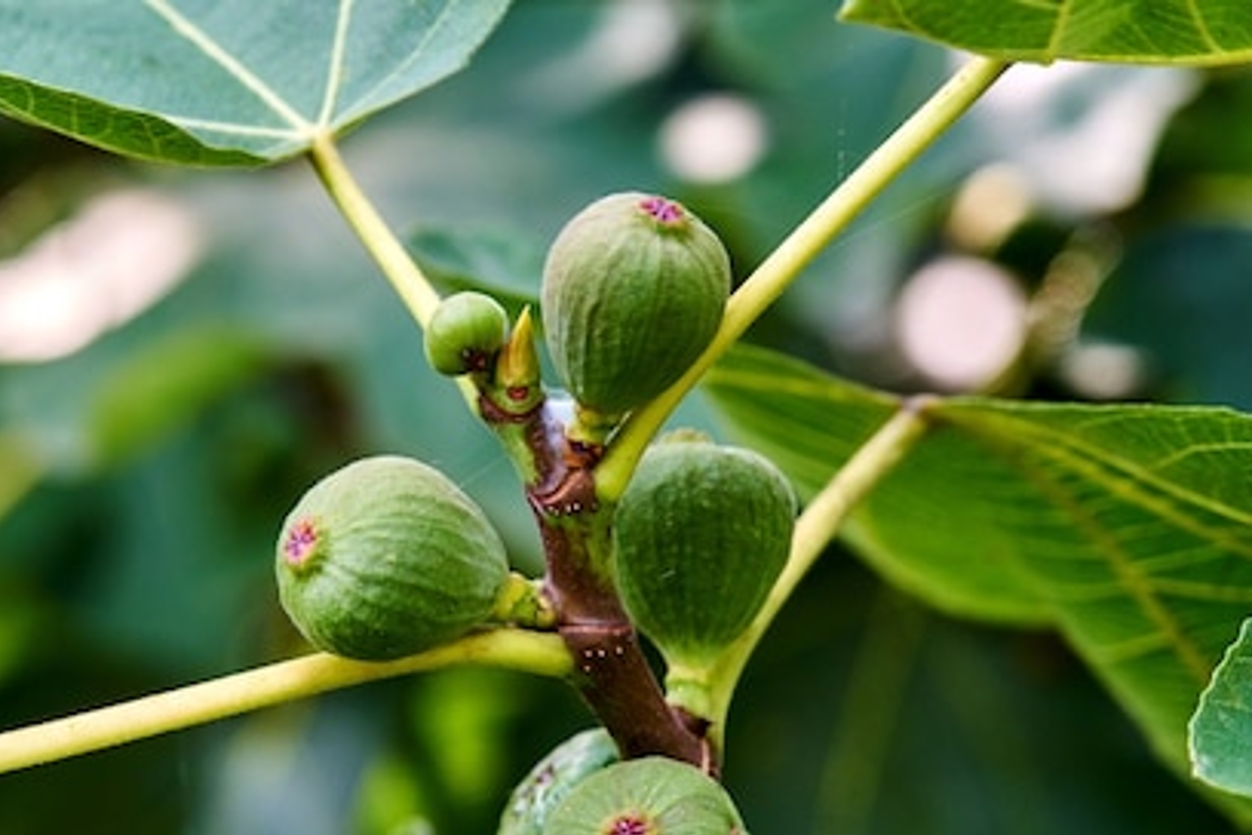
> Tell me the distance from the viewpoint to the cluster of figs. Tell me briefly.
Maybe 48.4 cm.
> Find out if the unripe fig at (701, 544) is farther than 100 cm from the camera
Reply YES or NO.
NO
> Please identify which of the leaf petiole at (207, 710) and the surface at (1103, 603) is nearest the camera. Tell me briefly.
The leaf petiole at (207, 710).
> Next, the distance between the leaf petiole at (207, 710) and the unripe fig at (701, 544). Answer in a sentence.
It comes to 7.3 cm.
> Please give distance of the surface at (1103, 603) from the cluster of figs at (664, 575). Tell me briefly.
Roughly 13.7 cm.
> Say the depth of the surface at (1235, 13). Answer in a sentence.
The camera is 49.1 cm from the surface at (1235, 13).
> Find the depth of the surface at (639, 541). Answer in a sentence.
I'd estimate 48.3 cm.
